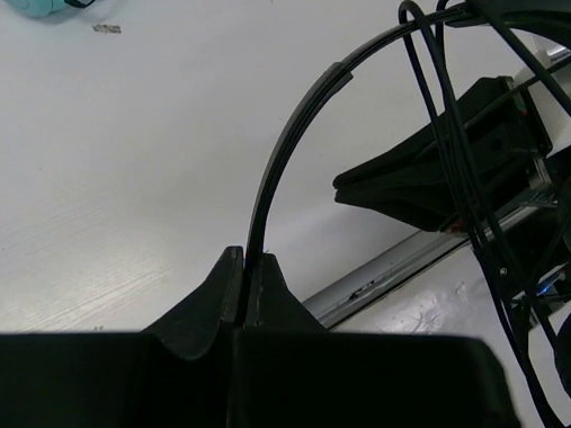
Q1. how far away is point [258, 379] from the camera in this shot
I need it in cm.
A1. 3.4 cm

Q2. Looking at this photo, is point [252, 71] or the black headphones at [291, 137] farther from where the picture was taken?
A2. point [252, 71]

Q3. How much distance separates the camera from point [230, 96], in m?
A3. 0.520 m

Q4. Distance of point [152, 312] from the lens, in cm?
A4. 45.7 cm

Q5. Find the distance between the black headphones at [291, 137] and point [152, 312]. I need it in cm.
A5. 37.9 cm

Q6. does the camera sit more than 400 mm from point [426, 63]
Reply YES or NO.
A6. YES

